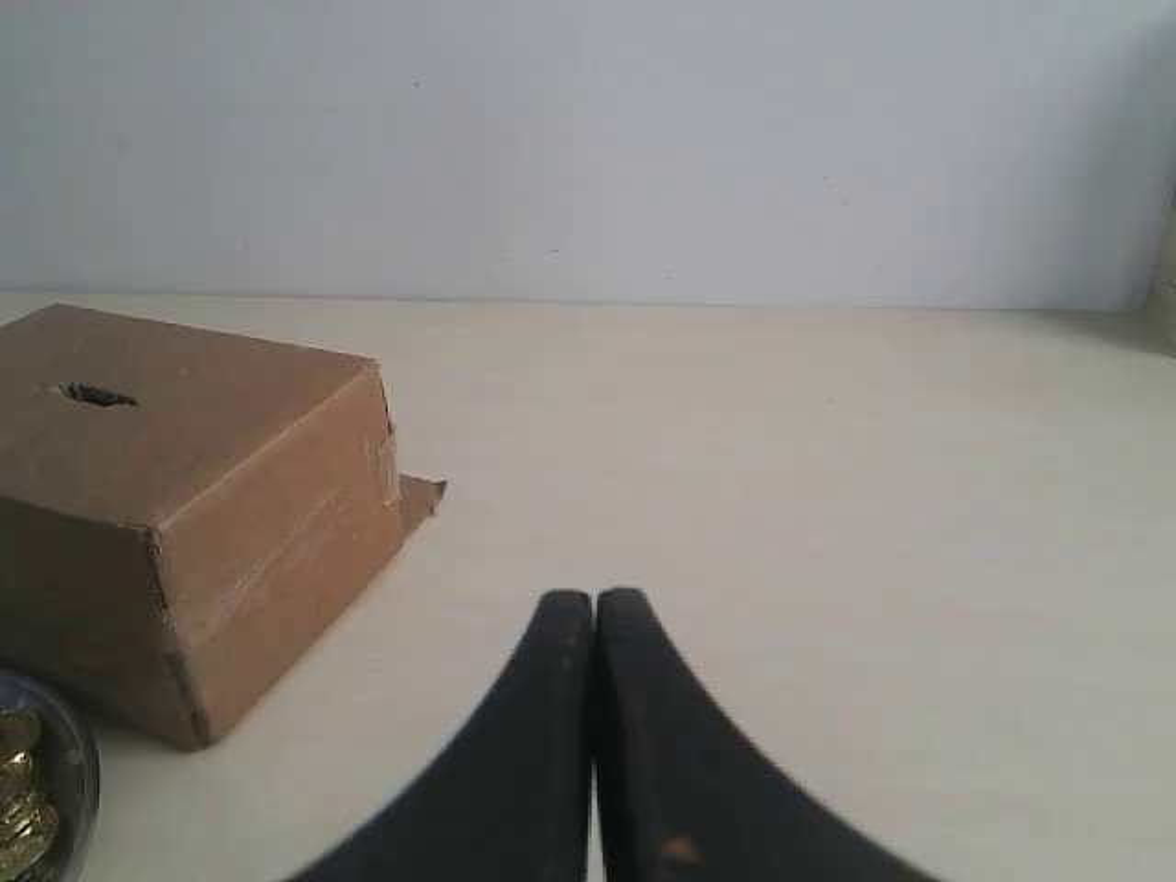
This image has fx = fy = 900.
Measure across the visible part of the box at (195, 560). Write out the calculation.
Real size ≈ 16.9 cm
Edges: (165, 739), (234, 336)
Size in the image = √((234 − 165)² + (739 − 336)²) = 409 px
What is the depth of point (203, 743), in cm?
33.8
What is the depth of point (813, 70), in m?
0.574
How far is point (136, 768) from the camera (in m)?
0.337
